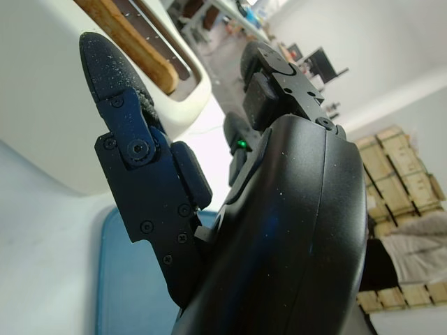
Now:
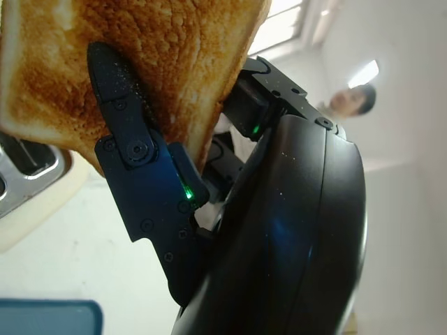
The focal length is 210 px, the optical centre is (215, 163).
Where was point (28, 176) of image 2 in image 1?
[182, 80]
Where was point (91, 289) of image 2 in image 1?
[218, 208]
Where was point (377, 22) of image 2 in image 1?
out of view
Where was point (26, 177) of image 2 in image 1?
[182, 80]
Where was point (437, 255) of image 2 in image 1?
out of view
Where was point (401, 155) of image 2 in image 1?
out of view
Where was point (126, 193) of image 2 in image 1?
on the gripper
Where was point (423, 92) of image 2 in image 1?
out of view
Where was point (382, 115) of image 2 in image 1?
out of view
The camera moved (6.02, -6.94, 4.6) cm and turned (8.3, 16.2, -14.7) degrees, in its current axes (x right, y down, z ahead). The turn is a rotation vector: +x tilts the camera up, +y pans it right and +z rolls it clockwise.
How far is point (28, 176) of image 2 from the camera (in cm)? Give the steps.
Same point in image 1: (182, 80)
Lens distortion: small
With the camera's turn undone = (182, 80) rotated by (-8.3, -16.2, 14.7) degrees = (140, 95)
Shift in x = 140 - 28 = 112 px
Pixels from centre = 140 - 215 = -75 px
Depth = (focal length * move right - pixels from centre * move ahead) / shift = (210 * 6.02 - (-75) * 4.6) / 112 = (1264.2 - (-345)) / 112 = 1609.2 / 112 = 14.4 cm
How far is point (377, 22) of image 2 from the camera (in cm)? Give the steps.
Same point in image 1: out of view, so can't triangulate
Estimated depth ≈ 282.2 cm
